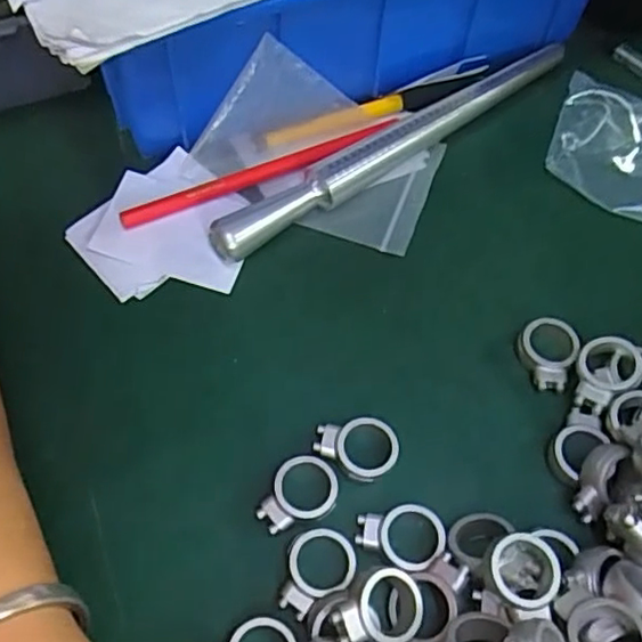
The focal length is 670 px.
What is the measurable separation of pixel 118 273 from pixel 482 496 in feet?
0.64

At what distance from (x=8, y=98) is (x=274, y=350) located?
0.736ft

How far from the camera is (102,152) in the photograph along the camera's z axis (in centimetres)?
36.8

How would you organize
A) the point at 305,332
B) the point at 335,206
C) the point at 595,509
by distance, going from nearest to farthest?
the point at 595,509, the point at 305,332, the point at 335,206

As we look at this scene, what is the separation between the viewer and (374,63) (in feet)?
1.19

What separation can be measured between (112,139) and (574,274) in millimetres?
254

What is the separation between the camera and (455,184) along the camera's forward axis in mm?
363

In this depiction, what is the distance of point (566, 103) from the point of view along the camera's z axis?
370mm

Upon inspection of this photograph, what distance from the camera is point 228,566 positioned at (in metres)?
0.26

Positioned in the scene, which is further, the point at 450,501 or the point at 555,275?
the point at 555,275

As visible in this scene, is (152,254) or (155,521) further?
(152,254)

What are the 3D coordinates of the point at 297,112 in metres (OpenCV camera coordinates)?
(-0.013, -0.110, 0.360)

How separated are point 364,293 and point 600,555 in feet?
0.49

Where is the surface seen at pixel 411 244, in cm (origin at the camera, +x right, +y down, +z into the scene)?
(4.5, -3.8, 33.9)

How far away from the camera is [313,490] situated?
0.27 metres

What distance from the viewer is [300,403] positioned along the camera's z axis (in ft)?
0.98

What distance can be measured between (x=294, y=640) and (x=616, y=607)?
111mm

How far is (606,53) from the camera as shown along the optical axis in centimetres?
40.6

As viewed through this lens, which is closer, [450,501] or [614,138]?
[450,501]

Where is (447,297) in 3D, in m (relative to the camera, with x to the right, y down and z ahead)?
(0.060, -0.011, 0.326)

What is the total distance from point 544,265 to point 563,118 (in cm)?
8.8

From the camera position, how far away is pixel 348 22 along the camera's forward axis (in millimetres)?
331

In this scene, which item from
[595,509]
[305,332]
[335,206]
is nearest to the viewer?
[595,509]
